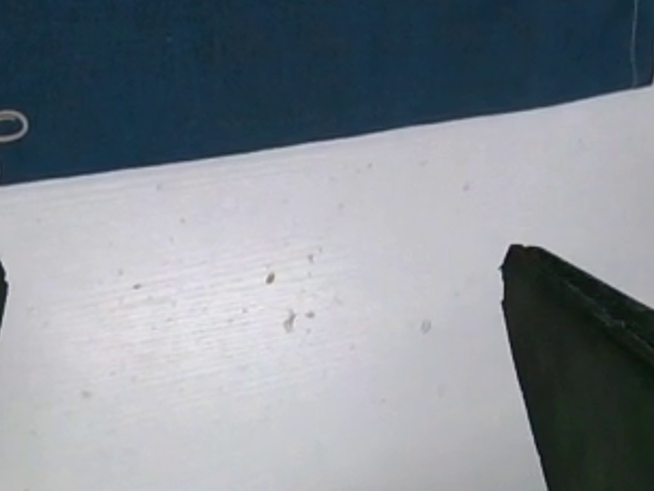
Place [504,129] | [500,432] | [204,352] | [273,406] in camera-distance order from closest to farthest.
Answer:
1. [204,352]
2. [273,406]
3. [504,129]
4. [500,432]

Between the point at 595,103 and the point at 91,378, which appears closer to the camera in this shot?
the point at 91,378

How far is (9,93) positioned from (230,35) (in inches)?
4.08

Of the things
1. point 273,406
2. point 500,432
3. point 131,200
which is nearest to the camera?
point 131,200

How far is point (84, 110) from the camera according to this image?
0.36 metres

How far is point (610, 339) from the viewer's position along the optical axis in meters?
0.10

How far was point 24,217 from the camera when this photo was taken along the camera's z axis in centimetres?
35.9

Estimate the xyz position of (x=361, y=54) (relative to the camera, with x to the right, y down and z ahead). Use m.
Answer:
(0.017, -0.097, 0.420)

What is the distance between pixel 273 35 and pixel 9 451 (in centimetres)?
22.8

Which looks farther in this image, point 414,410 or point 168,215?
point 414,410

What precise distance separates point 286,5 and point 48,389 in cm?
21.1

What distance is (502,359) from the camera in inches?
20.87

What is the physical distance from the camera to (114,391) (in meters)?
0.40

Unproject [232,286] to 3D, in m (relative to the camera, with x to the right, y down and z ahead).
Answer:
(-0.047, 0.020, 0.420)

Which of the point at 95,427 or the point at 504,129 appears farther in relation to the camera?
the point at 504,129

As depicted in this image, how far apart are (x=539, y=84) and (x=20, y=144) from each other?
29.3 cm

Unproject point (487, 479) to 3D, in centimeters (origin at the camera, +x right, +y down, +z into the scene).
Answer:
(10.1, 14.6, 55.0)

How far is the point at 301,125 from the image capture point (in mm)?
414

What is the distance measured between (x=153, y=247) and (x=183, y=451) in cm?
11.0

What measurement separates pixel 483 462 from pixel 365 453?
9.3cm

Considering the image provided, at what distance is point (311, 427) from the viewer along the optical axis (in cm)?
46.8

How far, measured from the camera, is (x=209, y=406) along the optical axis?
432 millimetres

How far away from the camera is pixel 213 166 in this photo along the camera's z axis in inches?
15.70
